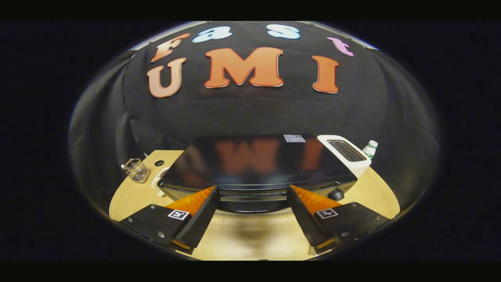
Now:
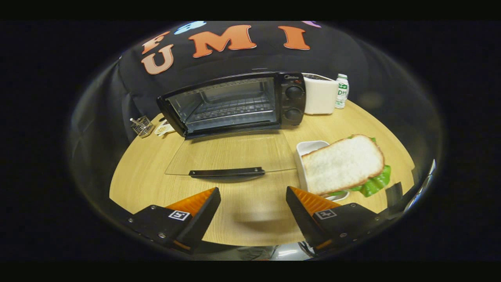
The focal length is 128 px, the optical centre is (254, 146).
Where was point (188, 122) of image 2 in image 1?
hidden
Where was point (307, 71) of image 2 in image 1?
[327, 124]
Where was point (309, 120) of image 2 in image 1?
hidden
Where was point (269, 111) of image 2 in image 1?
hidden
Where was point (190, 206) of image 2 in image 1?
on the gripper
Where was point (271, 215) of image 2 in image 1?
out of view
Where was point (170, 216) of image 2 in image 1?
on the gripper
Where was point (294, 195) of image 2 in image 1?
on the gripper
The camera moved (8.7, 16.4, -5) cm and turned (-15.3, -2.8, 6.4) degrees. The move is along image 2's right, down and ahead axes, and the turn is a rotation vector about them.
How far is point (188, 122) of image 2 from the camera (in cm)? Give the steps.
In image 1: hidden, so can't triangulate
Depth by eye ~ 34.0 cm
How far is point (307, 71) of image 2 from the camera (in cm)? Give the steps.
In image 1: (327, 124)
Lens distortion: too large to triangulate
Depth by eye ~ 56.3 cm
